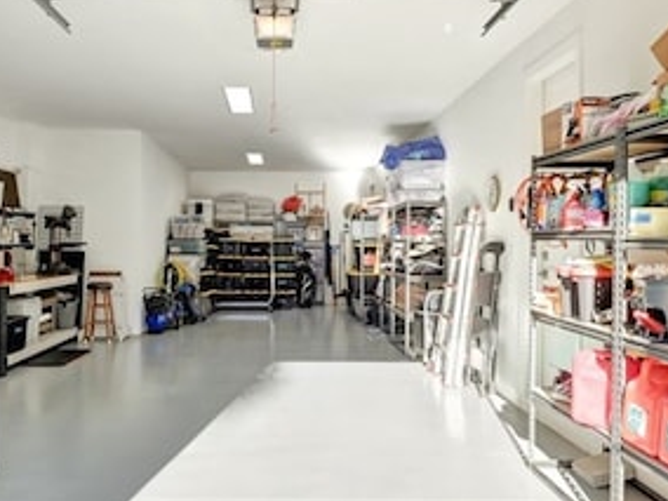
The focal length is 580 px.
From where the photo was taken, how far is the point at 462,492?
110 inches

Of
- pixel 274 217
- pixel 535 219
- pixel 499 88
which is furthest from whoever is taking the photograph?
pixel 274 217

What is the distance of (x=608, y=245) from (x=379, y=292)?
5.32 metres

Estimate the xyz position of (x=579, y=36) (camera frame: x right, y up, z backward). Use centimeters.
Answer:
(142, 125, -357)

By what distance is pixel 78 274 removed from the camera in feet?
24.0

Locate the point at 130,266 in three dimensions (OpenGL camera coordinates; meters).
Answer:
(-2.81, -0.24, -7.74)

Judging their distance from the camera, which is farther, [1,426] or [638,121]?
[1,426]

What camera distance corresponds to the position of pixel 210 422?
3824mm

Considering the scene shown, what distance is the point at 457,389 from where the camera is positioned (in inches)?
191

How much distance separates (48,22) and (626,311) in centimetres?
389

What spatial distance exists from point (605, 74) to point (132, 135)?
238 inches

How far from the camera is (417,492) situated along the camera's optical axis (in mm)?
2755

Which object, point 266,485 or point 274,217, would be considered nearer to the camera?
point 266,485

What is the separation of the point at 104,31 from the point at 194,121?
9.58 feet

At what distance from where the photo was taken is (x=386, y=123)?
24.0ft

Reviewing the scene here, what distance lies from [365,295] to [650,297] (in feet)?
22.9

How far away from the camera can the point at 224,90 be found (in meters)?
5.62

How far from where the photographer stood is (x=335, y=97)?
598 cm

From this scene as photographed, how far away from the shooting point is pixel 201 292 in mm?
9551

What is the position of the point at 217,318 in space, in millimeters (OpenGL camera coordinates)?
(-1934, -1125, -9309)

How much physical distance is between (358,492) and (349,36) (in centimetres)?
308

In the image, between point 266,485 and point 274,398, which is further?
point 274,398

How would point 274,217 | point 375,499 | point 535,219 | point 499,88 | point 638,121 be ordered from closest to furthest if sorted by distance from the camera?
1. point 638,121
2. point 375,499
3. point 535,219
4. point 499,88
5. point 274,217
